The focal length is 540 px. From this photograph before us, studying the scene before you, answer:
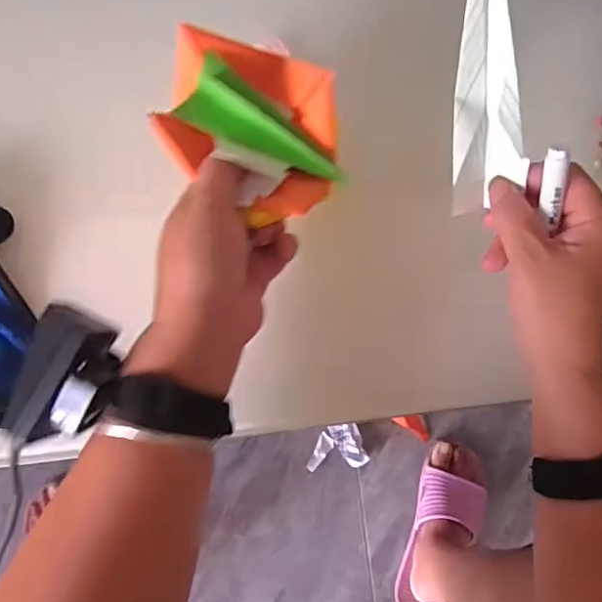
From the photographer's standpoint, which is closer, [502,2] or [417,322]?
[502,2]

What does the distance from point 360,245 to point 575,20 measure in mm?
250

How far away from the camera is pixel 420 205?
0.42m

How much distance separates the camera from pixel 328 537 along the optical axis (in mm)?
767

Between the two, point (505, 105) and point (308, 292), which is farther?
point (308, 292)

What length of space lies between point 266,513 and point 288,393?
43.4 cm

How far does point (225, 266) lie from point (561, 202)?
0.18m

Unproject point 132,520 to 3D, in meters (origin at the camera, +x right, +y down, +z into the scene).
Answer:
(-0.081, 0.107, 0.260)

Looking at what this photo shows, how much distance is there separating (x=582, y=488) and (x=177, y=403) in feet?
0.74

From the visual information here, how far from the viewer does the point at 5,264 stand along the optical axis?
400 millimetres

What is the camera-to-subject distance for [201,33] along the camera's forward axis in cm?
33.8

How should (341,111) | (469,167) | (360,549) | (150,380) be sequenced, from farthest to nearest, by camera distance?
1. (360,549)
2. (341,111)
3. (469,167)
4. (150,380)

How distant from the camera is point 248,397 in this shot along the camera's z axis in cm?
40.8

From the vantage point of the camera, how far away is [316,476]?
0.78m

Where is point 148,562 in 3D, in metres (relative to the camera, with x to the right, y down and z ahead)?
(-0.077, 0.134, 0.269)

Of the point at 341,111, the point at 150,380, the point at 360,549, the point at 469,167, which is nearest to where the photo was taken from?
the point at 150,380

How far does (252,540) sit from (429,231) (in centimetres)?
56.1

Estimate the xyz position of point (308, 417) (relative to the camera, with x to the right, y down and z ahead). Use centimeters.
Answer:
(0.7, 9.3, 42.0)

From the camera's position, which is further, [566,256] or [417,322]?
[417,322]

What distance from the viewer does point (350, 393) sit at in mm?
428

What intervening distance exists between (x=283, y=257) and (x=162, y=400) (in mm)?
119

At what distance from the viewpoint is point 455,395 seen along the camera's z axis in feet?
1.36

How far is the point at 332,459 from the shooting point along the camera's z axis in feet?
2.57
